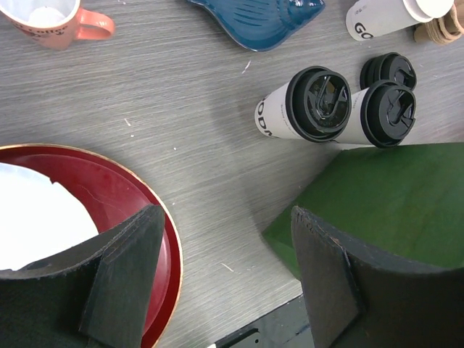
lateral delta fingertips to the takeout coffee at pixel (309, 108)
Answer in inches. Round it.
Answer:
The side-to-side move that centers the gripper on the takeout coffee at pixel (309, 108) is 4 inches to the right.
Does reaching the blue dish at pixel (258, 25) mean moving the hand left or right?
Answer:
Aligning the TCP with the blue dish at pixel (258, 25) requires a shift to the right.
How far does the hand have to reach forward to get level with the blue dish at pixel (258, 25), in inches? Round it.
Answer:
Projected onto the approach axis, the distance from the fingertips to the blue dish at pixel (258, 25) comes to 14 inches.
Along the tool's pointing axis, how far past the tip is the takeout coffee at pixel (309, 108), in inches? Round it.
Answer:
The axial distance from the jaws to the takeout coffee at pixel (309, 108) is 7 inches.
